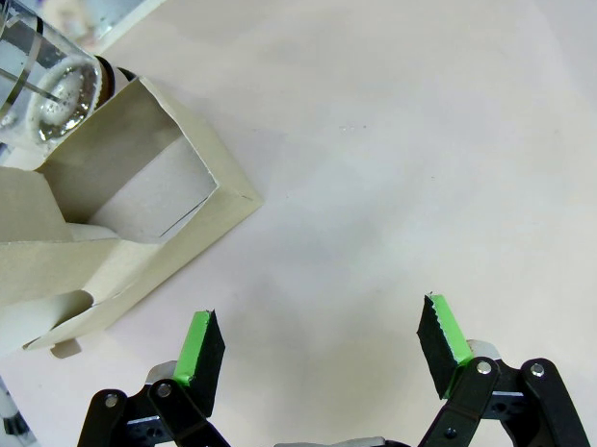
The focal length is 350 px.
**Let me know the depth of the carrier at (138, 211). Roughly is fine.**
260 mm.

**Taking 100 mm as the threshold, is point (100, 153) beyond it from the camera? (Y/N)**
Y.

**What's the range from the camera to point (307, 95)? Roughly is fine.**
247 mm.

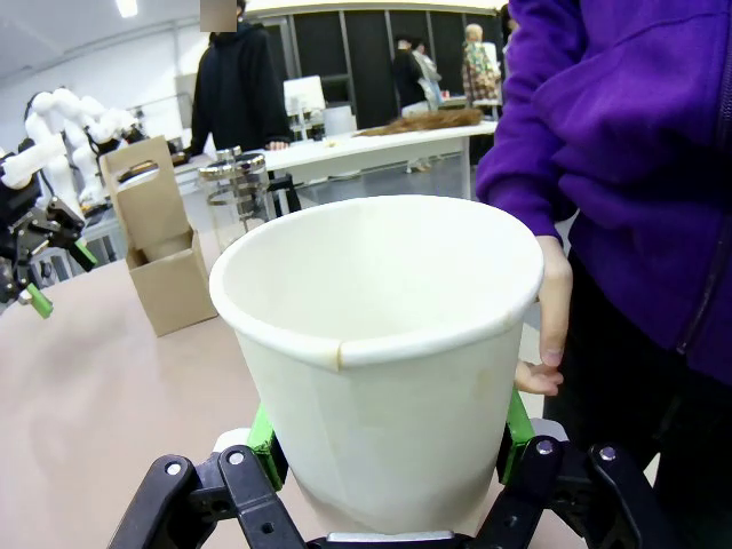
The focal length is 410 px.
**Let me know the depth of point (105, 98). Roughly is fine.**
4812 mm.

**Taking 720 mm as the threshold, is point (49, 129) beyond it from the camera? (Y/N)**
Y.

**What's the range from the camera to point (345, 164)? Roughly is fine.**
1570 mm.

